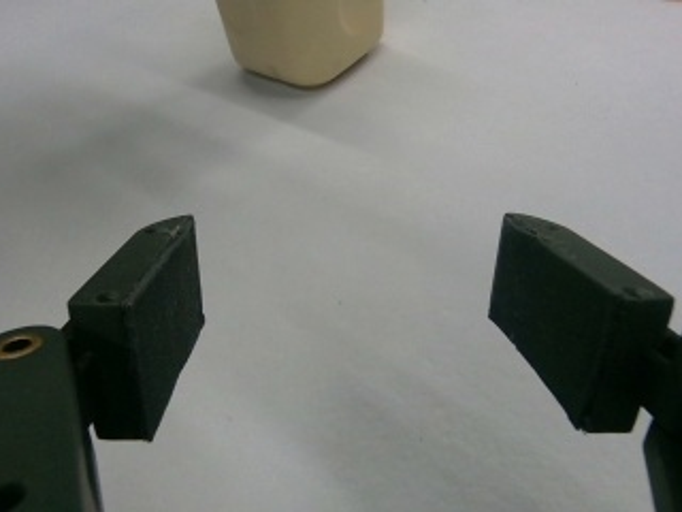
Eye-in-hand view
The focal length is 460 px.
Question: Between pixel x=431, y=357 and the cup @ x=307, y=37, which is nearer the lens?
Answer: pixel x=431, y=357

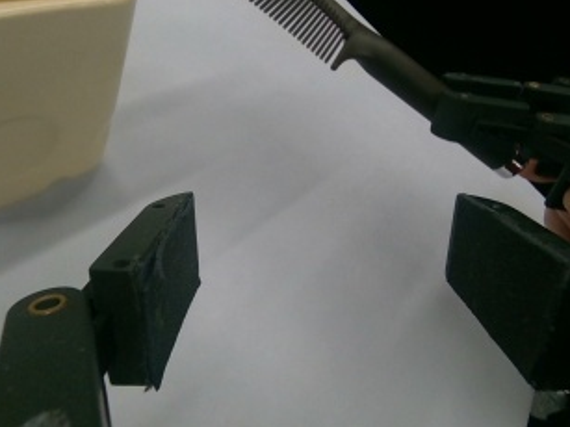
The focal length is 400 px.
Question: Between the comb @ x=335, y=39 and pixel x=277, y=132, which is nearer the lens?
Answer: comb @ x=335, y=39

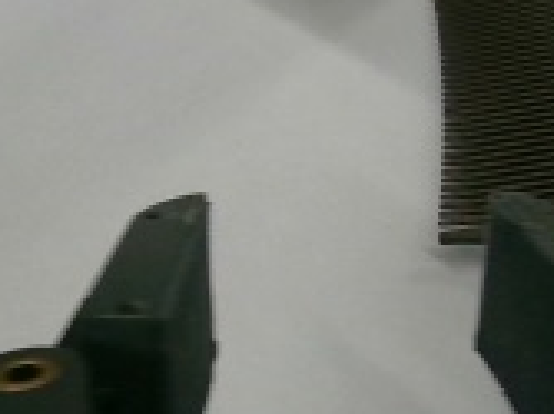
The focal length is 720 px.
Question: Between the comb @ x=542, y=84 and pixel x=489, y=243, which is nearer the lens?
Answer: pixel x=489, y=243

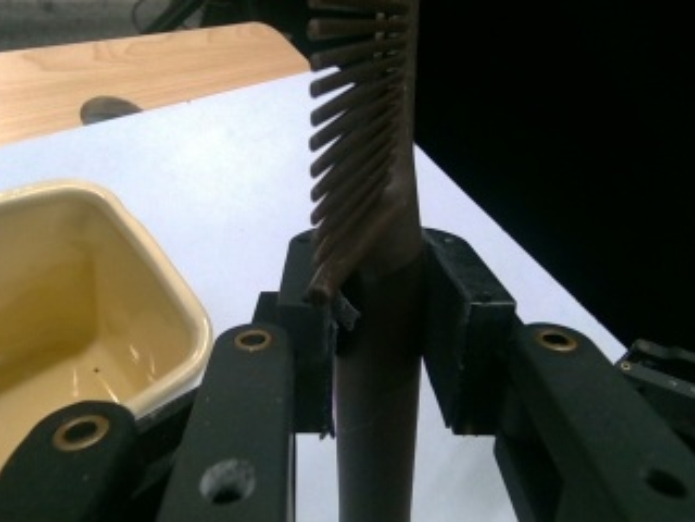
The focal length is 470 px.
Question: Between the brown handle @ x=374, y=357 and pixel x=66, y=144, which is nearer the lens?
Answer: brown handle @ x=374, y=357

